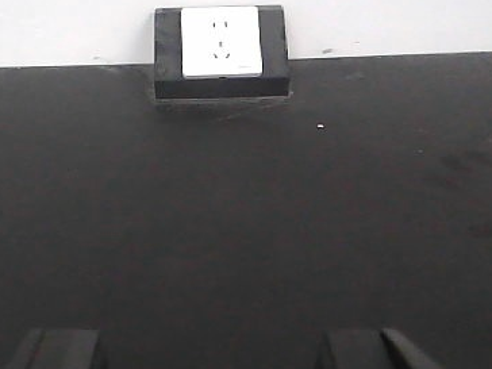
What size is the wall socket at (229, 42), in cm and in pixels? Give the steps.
Actual size: about 8.6 cm
Edge pixels: (181, 42), (260, 42)
Size in pixels = 260 - 181 = 79 px
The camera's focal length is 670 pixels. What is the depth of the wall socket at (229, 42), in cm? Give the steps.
Depth = focal length * actual size / size in pixels = 670 * 8.6 / 79 = 72.9 cm
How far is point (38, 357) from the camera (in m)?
0.106
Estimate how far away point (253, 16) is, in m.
0.739
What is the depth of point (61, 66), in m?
0.794
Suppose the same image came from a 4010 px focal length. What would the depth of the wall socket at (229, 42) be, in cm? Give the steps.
Depth = focal length * actual size / size in pixels = 4010 * 8.6 / 79 = 436.5 cm
